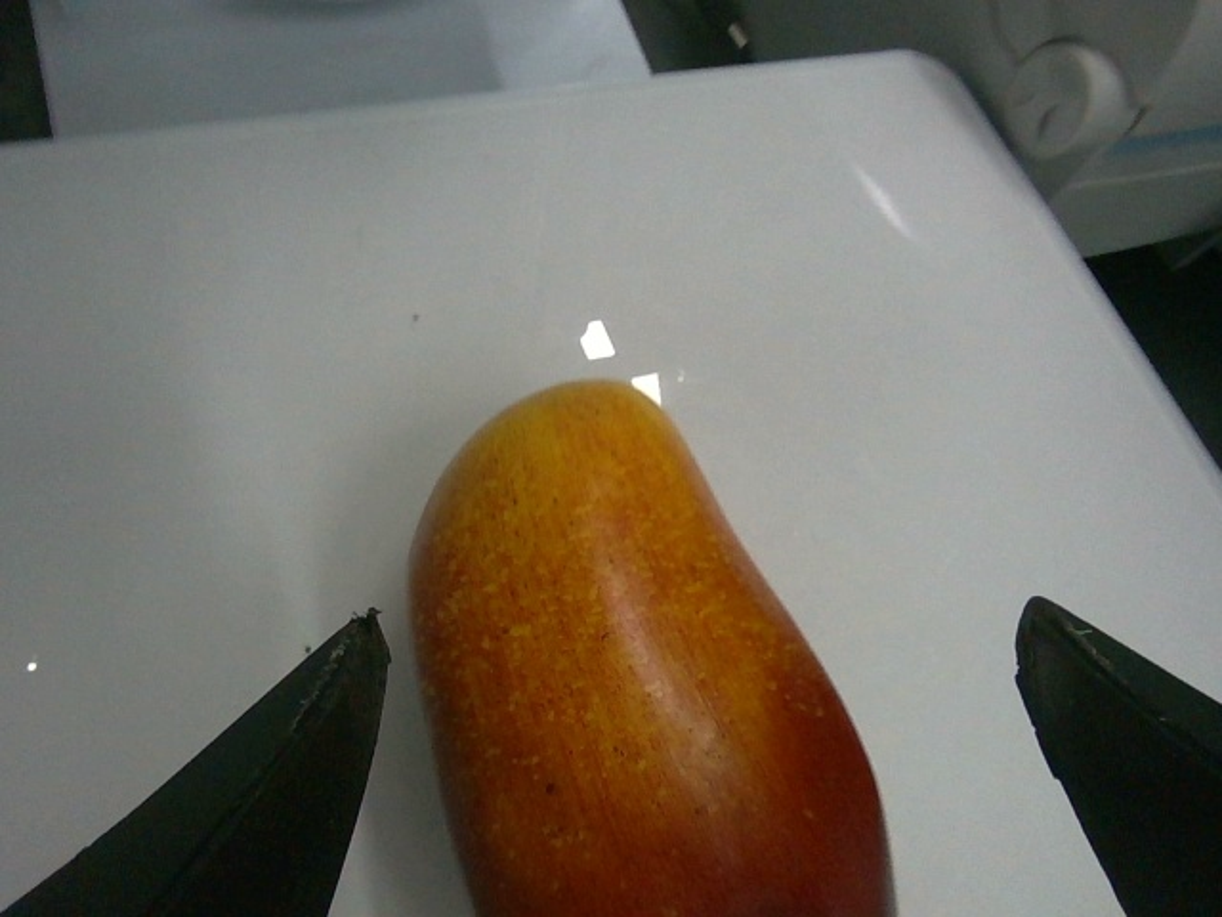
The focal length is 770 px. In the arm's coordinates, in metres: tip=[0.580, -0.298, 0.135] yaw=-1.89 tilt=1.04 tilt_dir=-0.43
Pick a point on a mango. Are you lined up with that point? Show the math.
Mango: pixel (646, 746)
Going straight down, the gripper lands at: (693, 651)
Error right in the picture ≈ -0.006 m
Error up in the picture ≈ -0.013 m
Picture right, in the arm's axes = (cos(yaw), sin(yaw)) = (cos(-1.89), sin(-1.89)) = (-0.314, -0.949)
Picture up, in the arm's axes = (-sin(yaw), cos(yaw)) = (0.949, -0.314)
Move = error right × picture right + error up × picture up = -0.006 × (-0.314, -0.949) + (-0.013) × (0.949, -0.314) = (-0.010, 0.010) m
Goal = tip + move = (0.580, -0.298) + (-0.010, 0.010) = (0.570, -0.288) m
Length of the move = √((-0.010)² + 0.010²) = 0.014 m
Lined up (within 0.02 m)? 0.014 < 0.02, so yes
